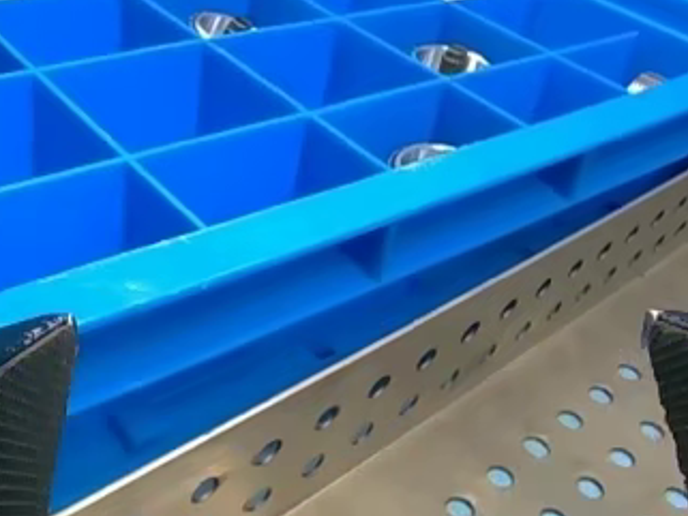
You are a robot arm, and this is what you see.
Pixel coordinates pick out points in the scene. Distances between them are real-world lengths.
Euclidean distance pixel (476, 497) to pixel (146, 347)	0.09 m
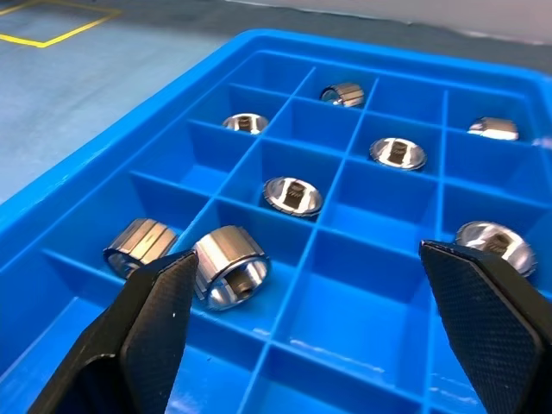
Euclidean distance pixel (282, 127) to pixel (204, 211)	0.10 m
